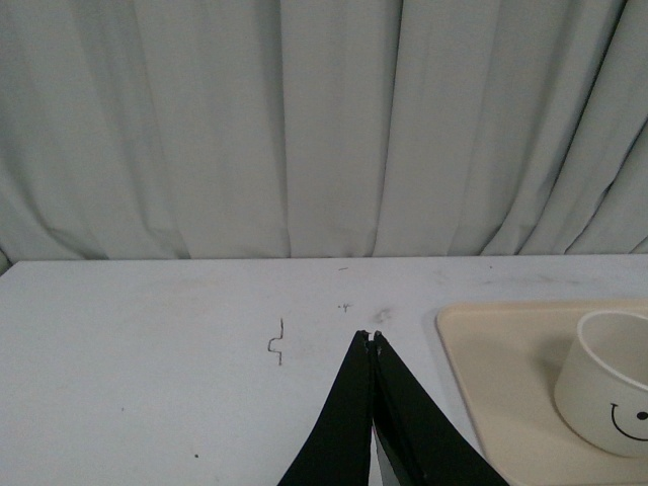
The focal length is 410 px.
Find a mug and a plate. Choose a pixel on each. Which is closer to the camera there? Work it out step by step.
Mug: pixel (608, 380), depth ≈ 30.1 cm
Plate: pixel (496, 366), depth ≈ 41.4 cm
Compare the depths: 30.1 < 41.4
Closer: mug
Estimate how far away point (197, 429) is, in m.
0.354
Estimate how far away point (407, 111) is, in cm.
44.0
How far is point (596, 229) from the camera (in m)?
0.556
